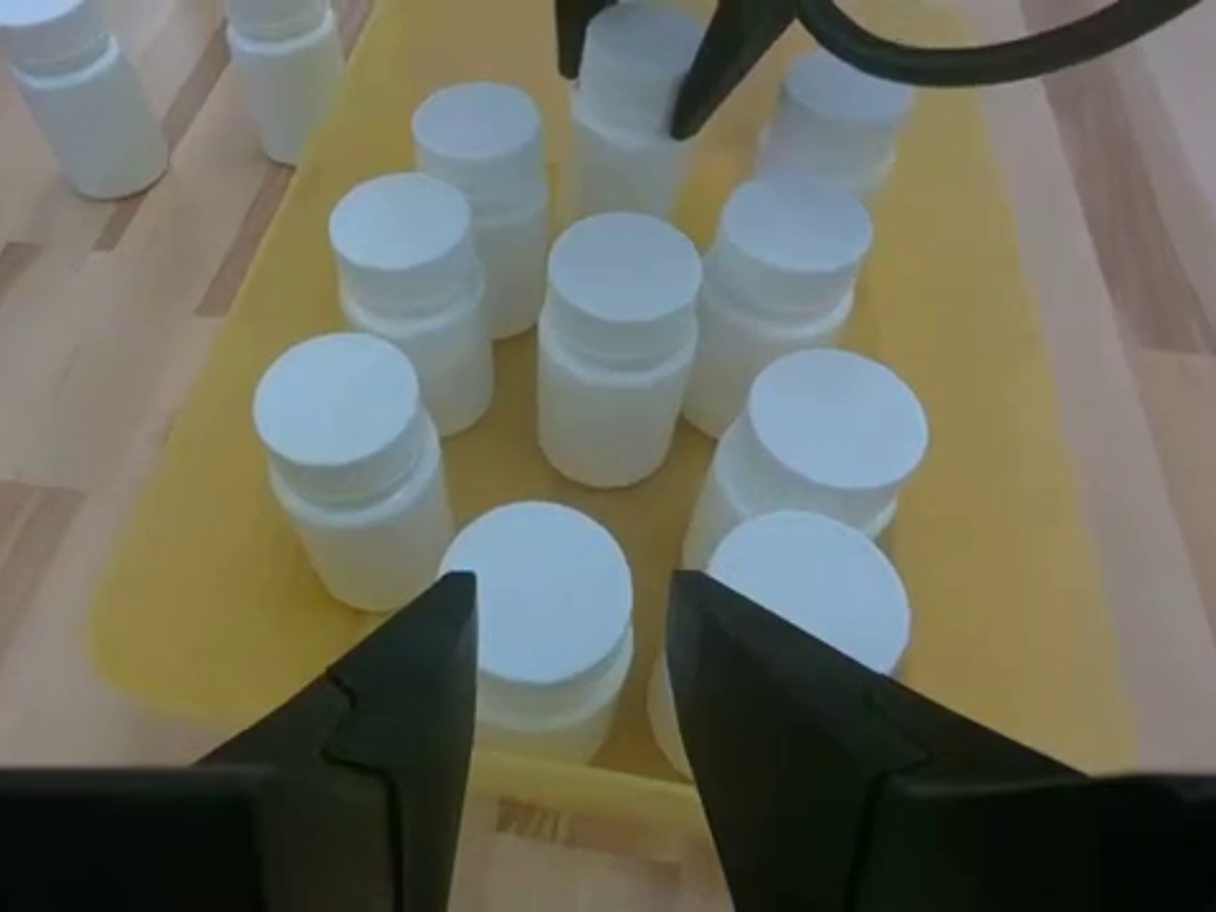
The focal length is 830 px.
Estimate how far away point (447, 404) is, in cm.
23.5
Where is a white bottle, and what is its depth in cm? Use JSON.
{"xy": [67, 62], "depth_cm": 27.9}
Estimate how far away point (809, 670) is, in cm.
7.5
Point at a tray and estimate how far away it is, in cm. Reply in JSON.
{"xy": [1007, 591], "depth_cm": 17.3}
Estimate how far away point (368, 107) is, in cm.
25.2
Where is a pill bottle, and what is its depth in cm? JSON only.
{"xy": [545, 558], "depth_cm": 15.2}
